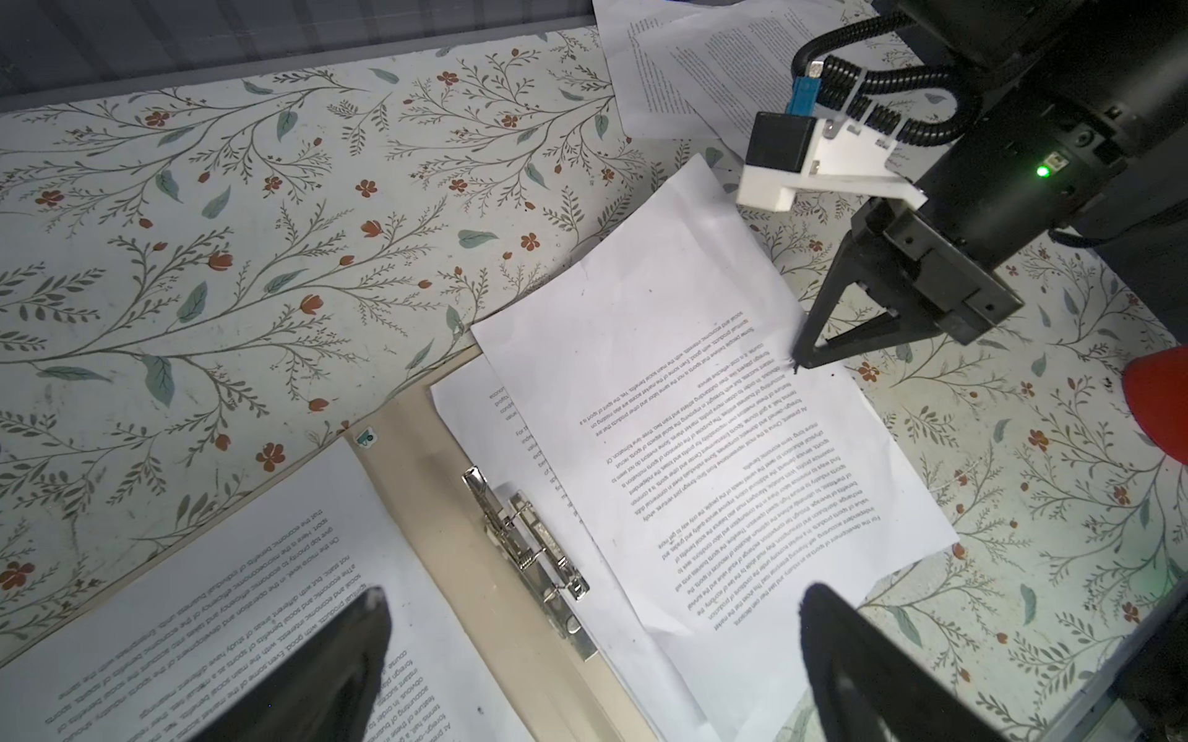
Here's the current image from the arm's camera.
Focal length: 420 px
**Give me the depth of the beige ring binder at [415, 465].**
approximately 27.7 cm

